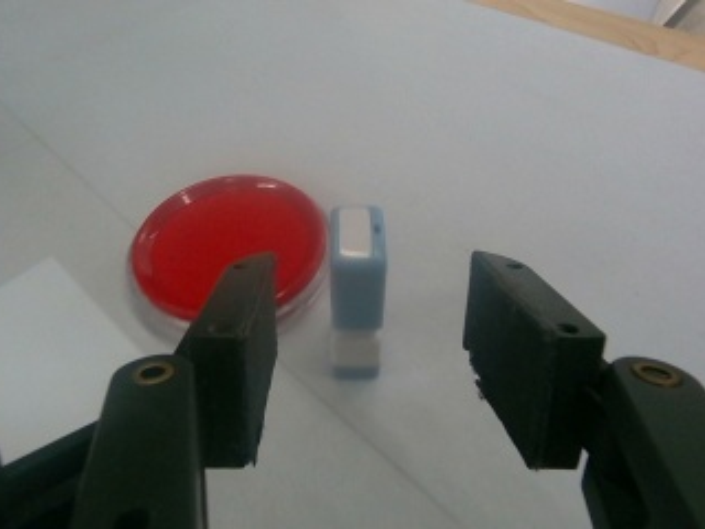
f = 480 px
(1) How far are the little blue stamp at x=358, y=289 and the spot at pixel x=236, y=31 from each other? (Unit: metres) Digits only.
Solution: 0.276
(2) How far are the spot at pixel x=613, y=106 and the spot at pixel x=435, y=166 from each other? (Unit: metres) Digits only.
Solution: 0.114
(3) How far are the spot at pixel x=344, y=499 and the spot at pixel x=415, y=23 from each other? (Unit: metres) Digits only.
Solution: 0.315
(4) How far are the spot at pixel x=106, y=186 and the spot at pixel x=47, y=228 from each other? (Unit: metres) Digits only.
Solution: 0.034
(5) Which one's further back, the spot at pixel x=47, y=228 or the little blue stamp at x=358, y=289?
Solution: spot at pixel x=47, y=228
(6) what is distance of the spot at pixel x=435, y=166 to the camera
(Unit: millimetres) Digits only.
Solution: 236
